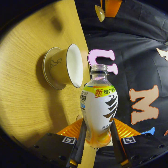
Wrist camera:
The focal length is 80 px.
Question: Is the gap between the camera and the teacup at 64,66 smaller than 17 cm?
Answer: Yes.

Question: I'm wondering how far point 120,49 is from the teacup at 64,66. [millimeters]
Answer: Just about 751 mm.

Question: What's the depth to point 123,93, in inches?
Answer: That's 22.1 in.

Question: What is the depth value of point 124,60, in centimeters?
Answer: 59.2 cm or so.

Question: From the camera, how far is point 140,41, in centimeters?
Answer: 54.5 cm, roughly.

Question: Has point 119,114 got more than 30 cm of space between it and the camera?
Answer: Yes.

